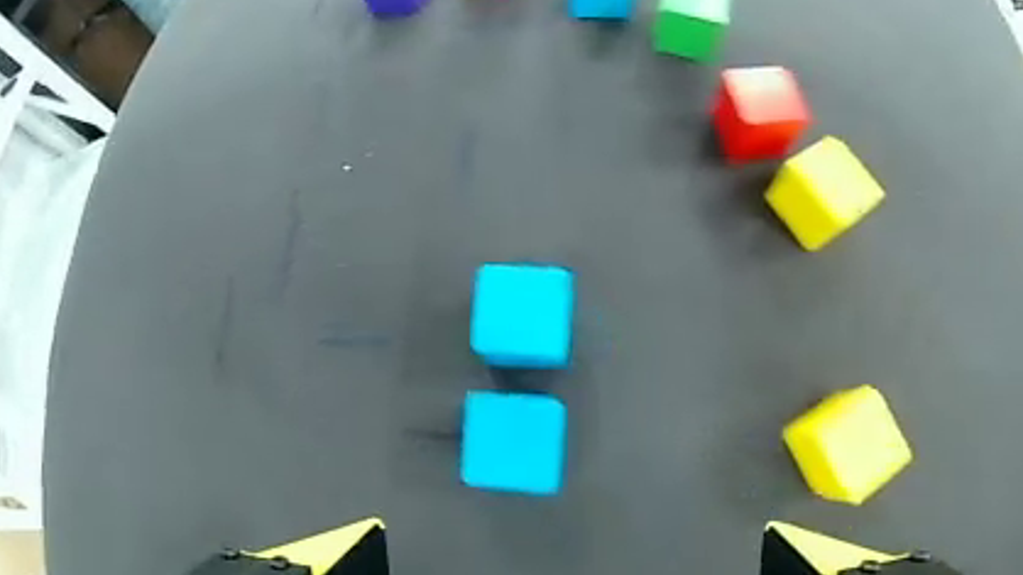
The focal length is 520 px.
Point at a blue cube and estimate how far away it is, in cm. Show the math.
Position in the image: (512, 434)
Edges: (464, 440), (564, 446)
Apparent size = sqrt((564 - 464)**2 + (446 - 440)**2) = 100 px
Real size ~ 3.3 cm
Depth = focal length * real size / apparent size = 520 * 3.3 / 100 = 17.2 cm
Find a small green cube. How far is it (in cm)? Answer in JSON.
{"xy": [691, 6], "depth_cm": 19.9}
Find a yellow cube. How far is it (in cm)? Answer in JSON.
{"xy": [823, 189], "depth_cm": 17.7}
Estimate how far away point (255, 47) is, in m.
0.25
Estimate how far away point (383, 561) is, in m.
0.10
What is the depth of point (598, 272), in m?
0.21
